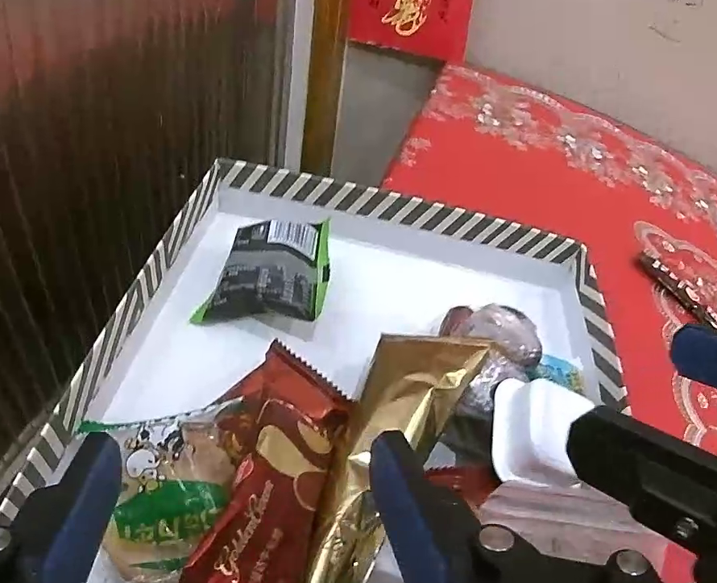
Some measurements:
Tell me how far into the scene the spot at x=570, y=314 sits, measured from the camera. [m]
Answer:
I'd say 0.276 m.
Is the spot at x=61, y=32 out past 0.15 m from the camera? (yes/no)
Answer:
yes
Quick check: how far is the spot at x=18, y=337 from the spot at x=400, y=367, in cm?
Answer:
Somewhere around 30.0 cm.
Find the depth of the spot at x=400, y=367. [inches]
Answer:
Estimated at 7.2 in.
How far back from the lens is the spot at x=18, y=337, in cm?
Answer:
About 31.2 cm from the camera.
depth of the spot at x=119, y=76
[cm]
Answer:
The spot at x=119, y=76 sits about 33.3 cm away.
